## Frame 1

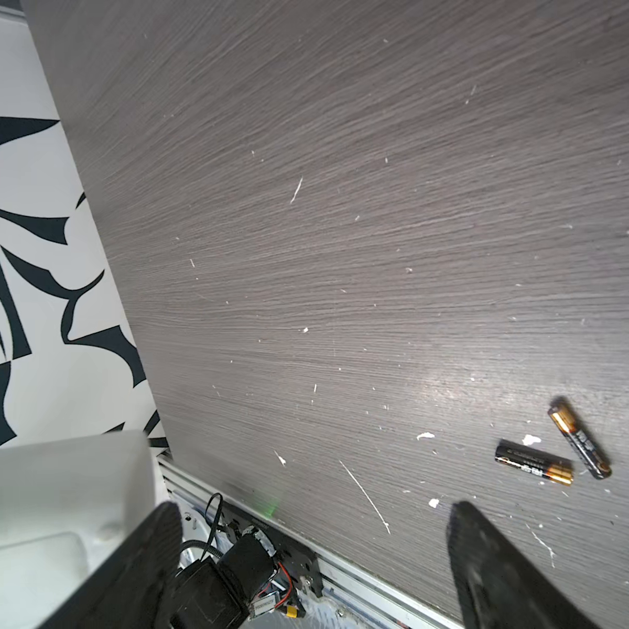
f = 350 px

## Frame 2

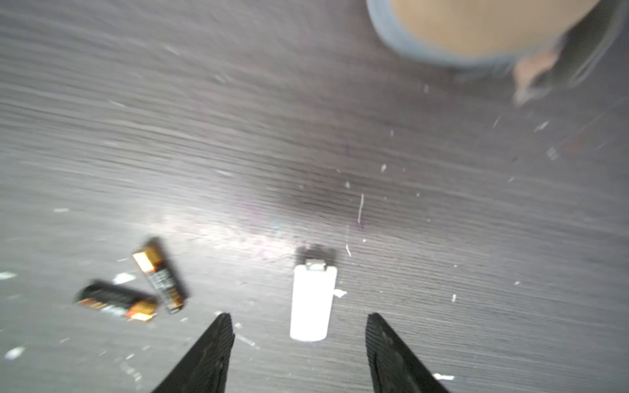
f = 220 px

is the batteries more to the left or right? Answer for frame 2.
left
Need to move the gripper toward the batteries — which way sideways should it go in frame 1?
right
